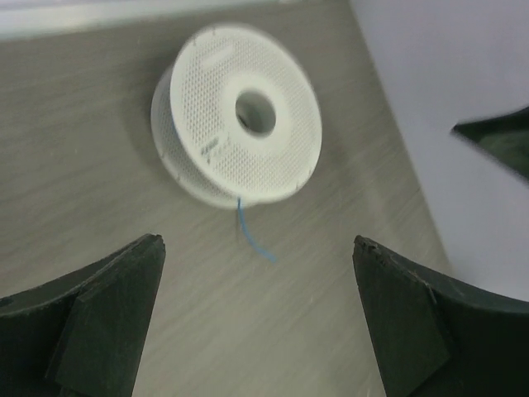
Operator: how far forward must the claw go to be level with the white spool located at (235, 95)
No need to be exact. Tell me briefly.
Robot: Close to 229 millimetres.
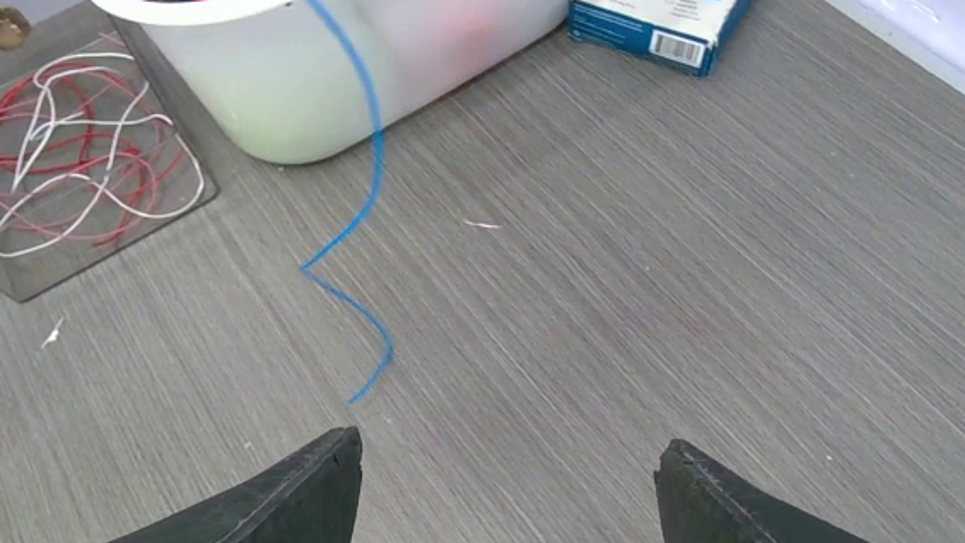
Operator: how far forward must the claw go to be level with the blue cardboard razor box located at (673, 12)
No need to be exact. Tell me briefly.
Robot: Close to 415 millimetres.
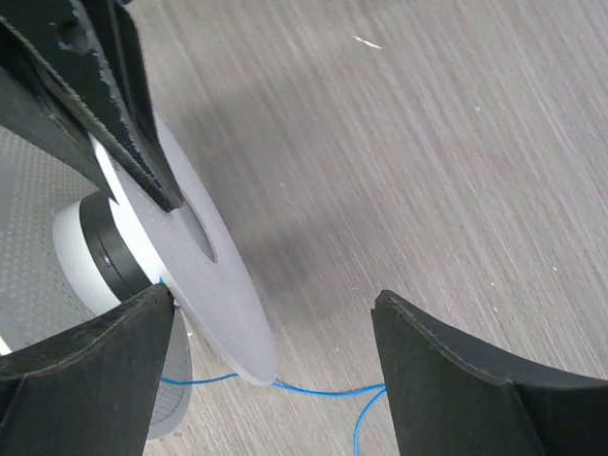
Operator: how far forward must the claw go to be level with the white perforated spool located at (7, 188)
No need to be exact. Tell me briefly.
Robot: Close to 54 millimetres.
